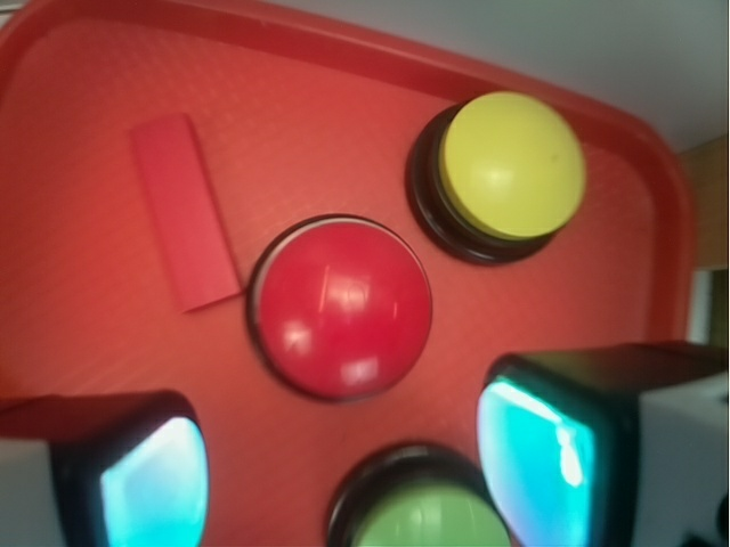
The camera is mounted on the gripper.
Looking at this photo, what's the depth of the spot at pixel (272, 321)? A rough figure will do. Answer: Around 146 mm
Let me know the depth of the spot at pixel (193, 179). A rough figure will do. Answer: Around 170 mm
Work out which of the spot at pixel (640, 194) and the spot at pixel (374, 360) is closer to the camera. Answer: The spot at pixel (374, 360)
i need the depth for the spot at pixel (365, 79)
A rough figure will do. Answer: Around 198 mm
Please tell me the depth of the spot at pixel (431, 263) as seen from the camera. A rough figure will do. Answer: Around 192 mm
